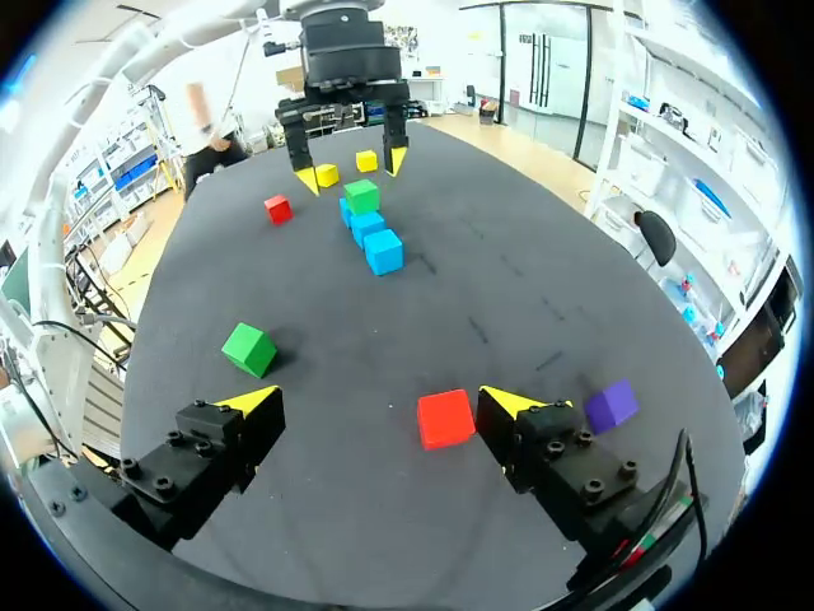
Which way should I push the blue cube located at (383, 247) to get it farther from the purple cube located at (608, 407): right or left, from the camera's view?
left
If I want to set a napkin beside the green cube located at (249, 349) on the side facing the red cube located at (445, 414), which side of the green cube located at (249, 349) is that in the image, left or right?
right
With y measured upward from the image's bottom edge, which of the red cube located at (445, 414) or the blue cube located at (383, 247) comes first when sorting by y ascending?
the red cube
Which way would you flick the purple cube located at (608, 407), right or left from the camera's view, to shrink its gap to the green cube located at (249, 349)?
left
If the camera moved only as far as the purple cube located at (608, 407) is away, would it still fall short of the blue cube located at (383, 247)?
yes
